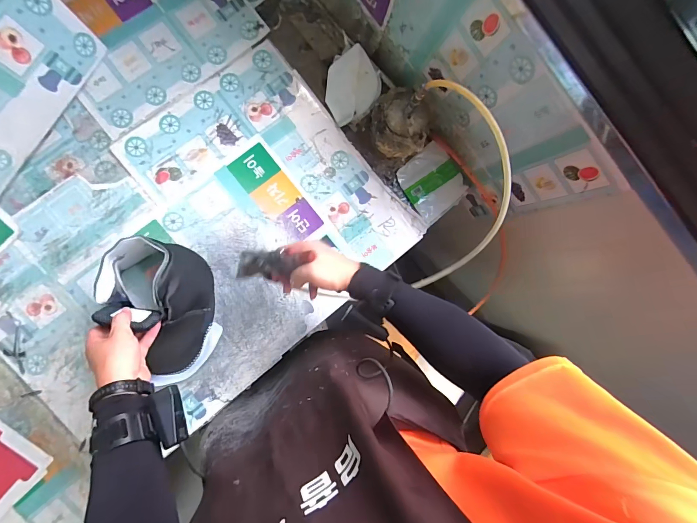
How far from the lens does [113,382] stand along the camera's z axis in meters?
0.424

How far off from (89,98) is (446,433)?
0.871 m

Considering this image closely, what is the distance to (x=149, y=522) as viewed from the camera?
333 mm

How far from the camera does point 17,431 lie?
2.004 feet

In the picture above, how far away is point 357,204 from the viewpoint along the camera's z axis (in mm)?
716

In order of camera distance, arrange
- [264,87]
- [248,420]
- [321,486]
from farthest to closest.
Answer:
[264,87]
[248,420]
[321,486]

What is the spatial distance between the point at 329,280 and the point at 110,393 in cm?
31.5

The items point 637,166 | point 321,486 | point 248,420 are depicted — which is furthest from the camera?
point 248,420

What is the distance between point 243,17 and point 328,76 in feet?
0.702

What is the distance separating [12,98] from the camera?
0.563 m

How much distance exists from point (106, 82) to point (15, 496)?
2.670 feet

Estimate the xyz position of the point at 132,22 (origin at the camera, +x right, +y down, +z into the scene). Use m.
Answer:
(-0.436, -0.481, 0.662)

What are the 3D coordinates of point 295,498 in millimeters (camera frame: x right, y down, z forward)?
(-51, 227, 315)

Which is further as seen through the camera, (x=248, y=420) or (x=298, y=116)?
(x=298, y=116)

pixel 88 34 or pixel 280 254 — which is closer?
pixel 280 254

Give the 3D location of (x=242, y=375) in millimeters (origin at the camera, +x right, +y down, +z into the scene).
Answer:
(-217, 233, 672)

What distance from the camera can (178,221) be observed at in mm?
664

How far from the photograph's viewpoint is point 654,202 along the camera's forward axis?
45.6 cm

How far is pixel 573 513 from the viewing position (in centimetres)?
18.9

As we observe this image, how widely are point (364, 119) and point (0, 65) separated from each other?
62.6cm

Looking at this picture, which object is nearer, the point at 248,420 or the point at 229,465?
the point at 229,465

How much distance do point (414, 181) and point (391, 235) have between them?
5.03 inches

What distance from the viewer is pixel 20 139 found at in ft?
1.978
